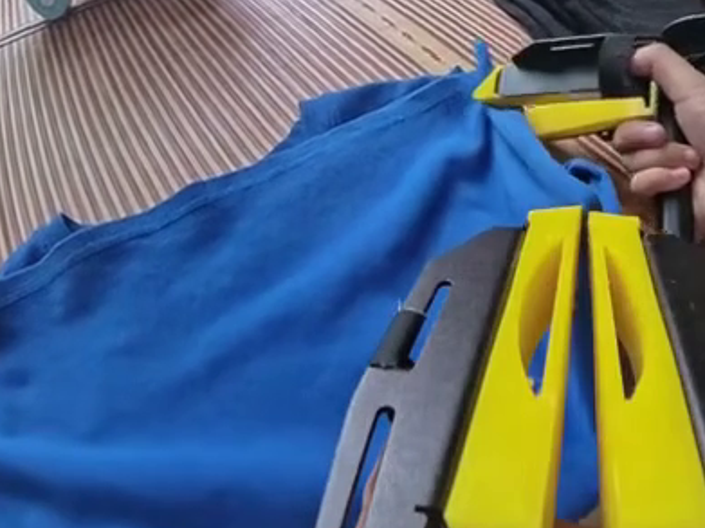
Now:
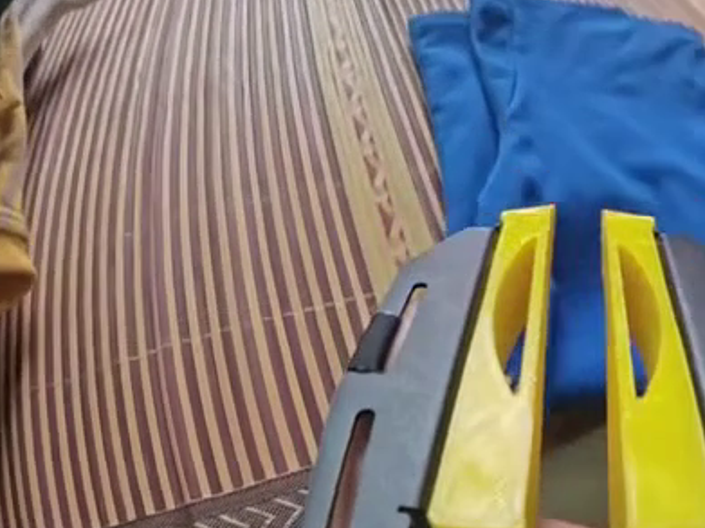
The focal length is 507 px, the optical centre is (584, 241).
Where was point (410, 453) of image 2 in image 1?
moved
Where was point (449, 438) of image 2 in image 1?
moved
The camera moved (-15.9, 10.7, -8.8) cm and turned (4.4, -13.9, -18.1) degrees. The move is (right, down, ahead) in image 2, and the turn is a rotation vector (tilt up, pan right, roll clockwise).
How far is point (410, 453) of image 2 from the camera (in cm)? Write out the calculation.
Same point in image 1: it moved, so can't triangulate
Estimated depth ≈ 6.9 cm
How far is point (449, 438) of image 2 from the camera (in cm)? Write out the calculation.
Same point in image 1: it moved, so can't triangulate
Estimated depth ≈ 7.3 cm
